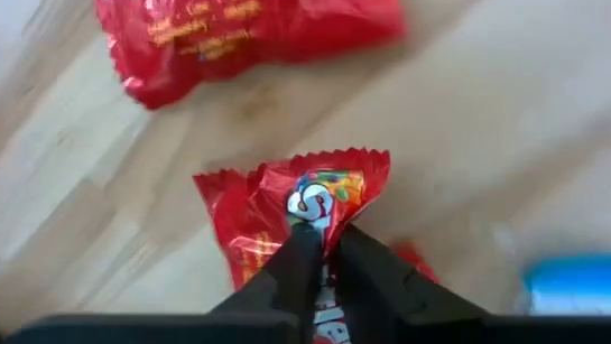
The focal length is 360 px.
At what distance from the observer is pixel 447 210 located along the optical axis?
11.2 cm

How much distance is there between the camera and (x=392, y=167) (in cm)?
11.0

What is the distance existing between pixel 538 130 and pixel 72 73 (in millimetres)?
141

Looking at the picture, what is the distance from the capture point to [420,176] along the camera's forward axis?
0.360 ft

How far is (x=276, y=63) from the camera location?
10.3 centimetres

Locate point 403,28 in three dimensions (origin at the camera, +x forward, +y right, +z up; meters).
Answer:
(0.095, 0.025, 0.037)

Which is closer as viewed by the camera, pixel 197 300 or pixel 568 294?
pixel 568 294

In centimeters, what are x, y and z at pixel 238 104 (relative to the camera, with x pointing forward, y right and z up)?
(11.0, -2.1, 2.0)

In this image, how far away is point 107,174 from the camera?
0.415ft

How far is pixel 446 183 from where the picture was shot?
10.9 centimetres

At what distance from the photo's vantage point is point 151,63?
0.331 feet

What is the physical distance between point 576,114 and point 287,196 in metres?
0.08

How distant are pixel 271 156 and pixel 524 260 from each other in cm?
8.5

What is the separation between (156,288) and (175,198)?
0.143 feet

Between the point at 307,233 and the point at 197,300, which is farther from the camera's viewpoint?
the point at 197,300

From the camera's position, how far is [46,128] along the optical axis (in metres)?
0.12

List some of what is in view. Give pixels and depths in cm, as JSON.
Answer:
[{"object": "red candy", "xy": [302, 211], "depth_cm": 10.2}]

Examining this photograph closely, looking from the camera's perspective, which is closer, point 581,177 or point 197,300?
point 581,177
